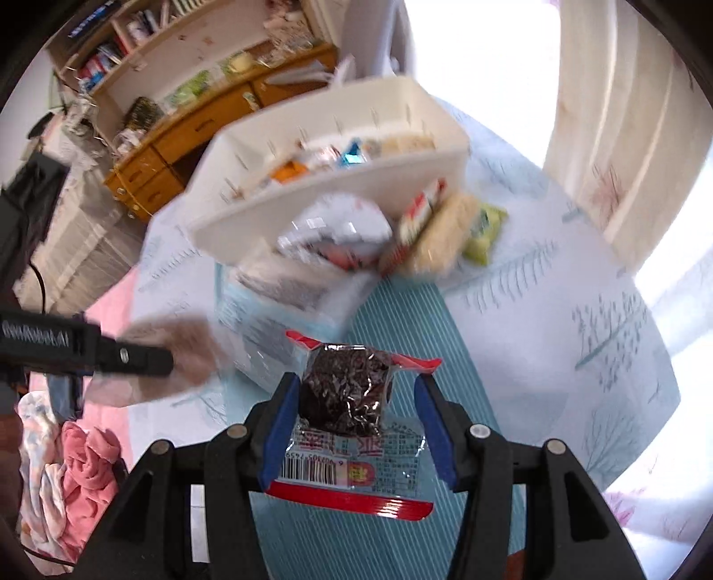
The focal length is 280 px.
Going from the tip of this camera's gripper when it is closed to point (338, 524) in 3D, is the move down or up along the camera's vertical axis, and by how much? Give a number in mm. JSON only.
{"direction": "down", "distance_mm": 138}

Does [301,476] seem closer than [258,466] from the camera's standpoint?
No

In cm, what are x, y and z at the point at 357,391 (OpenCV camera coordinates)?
(0.0, 3.6, 11.2)

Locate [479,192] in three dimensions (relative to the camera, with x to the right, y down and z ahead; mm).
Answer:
(141, -133, 275)

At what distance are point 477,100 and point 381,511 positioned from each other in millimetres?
518

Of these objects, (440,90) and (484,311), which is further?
(440,90)

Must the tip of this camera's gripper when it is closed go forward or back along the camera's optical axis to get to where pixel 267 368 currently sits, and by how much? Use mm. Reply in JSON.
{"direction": "forward", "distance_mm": 81}

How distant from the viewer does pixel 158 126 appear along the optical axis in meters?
0.790

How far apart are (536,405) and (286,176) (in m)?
0.379

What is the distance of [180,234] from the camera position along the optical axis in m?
0.381

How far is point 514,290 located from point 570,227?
124 millimetres

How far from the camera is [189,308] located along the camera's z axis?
0.299 m

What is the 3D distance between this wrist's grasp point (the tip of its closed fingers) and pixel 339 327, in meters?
0.085

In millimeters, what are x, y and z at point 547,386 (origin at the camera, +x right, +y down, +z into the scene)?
(155, 65, 178)

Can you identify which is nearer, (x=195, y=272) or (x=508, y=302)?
(x=508, y=302)

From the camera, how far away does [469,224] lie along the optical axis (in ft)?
0.637

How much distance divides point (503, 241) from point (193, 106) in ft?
3.882

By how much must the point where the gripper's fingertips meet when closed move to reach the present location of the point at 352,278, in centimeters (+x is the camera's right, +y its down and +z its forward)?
(-0.6, -5.9, 8.9)

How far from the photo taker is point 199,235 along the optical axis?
0.742 feet

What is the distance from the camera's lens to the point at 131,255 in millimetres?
1046

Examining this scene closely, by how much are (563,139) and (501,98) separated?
5.19 inches

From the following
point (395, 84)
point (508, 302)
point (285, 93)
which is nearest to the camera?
point (508, 302)

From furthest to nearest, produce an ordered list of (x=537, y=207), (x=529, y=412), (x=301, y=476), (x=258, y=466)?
1. (x=537, y=207)
2. (x=529, y=412)
3. (x=301, y=476)
4. (x=258, y=466)

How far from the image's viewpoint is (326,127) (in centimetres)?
36.1

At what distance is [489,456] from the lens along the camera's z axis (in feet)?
0.200

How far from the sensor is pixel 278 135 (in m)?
0.361

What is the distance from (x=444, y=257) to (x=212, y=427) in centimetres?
26.2
